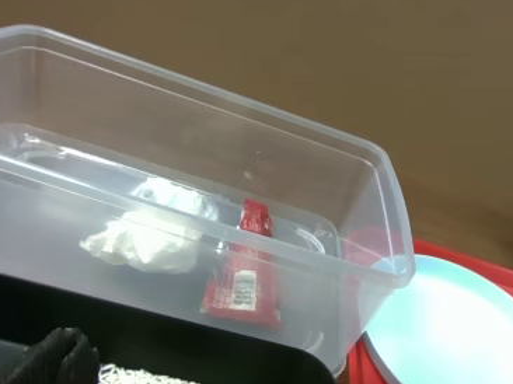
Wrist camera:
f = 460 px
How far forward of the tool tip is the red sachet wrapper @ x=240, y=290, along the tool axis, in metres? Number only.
0.136

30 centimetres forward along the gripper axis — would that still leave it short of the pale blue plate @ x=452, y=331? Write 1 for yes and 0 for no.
0

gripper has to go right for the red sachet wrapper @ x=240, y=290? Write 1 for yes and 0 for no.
0

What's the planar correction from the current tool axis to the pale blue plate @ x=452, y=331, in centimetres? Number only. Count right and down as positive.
(11.4, 20.0)

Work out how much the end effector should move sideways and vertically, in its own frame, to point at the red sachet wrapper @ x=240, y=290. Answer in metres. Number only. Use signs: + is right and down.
(-0.042, 0.091)

